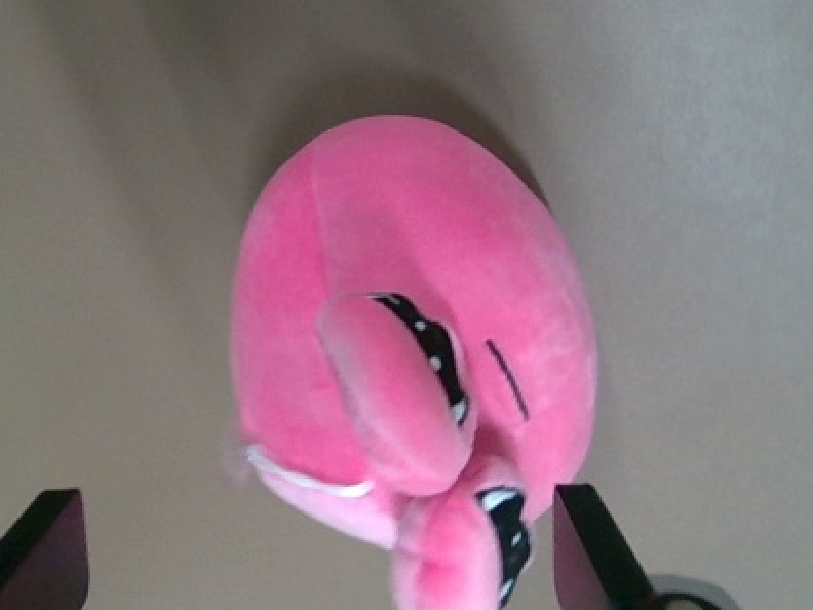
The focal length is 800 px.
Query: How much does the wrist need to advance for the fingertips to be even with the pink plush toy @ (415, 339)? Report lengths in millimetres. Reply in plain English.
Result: That'd be 70 mm.
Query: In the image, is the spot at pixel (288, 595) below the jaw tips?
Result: Yes.
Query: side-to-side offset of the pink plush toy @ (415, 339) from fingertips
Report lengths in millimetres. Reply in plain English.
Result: It comes to 24 mm to the right.
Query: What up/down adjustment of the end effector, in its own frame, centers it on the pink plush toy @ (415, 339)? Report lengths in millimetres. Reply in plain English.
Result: Approximately 14 mm up.
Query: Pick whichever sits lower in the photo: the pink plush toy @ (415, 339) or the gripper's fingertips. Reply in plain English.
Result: The gripper's fingertips are lower in the photo.
